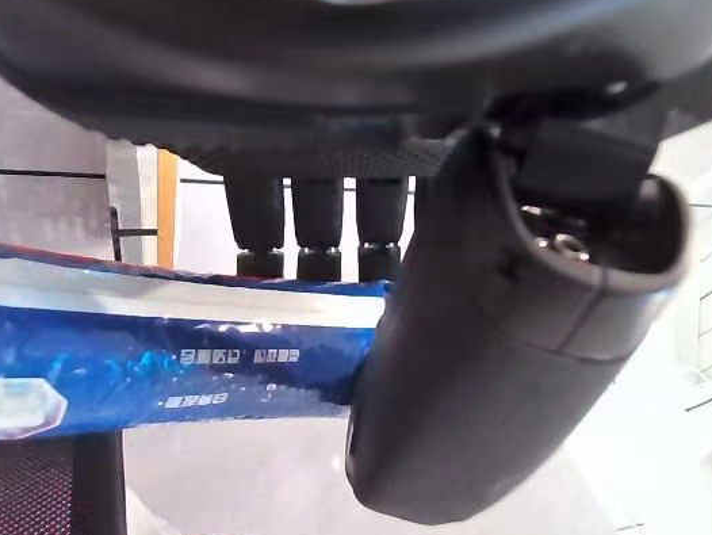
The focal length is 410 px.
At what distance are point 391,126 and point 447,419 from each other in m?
0.05

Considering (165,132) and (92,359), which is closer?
(165,132)

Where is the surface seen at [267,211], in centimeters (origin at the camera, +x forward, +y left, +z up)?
(12.8, 2.8, 1.7)

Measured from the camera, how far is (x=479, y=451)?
0.07 meters

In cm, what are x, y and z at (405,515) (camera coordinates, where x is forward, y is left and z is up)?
(8.6, -1.1, -5.3)

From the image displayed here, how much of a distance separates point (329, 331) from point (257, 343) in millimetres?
18

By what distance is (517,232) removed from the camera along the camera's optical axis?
1.95 inches

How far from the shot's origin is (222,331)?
92 mm

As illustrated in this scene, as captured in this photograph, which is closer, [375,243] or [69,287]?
[69,287]

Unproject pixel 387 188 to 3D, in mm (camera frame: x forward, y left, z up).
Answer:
(130, -10, 25)

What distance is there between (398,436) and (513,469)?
0.02m

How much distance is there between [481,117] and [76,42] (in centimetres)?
4.6

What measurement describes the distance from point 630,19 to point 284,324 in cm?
8.3

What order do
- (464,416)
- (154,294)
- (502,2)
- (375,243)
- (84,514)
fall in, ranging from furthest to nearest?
(84,514) > (375,243) > (154,294) > (464,416) > (502,2)

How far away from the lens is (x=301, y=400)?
0.10 metres

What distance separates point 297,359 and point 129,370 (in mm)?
36

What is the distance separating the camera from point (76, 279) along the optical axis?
8.5 centimetres

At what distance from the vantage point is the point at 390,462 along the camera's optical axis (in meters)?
0.08

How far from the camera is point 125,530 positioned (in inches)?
10.31

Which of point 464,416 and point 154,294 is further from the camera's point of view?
point 154,294

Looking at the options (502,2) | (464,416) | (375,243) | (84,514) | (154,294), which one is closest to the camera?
(502,2)

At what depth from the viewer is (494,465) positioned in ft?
0.23

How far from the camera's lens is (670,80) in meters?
0.05
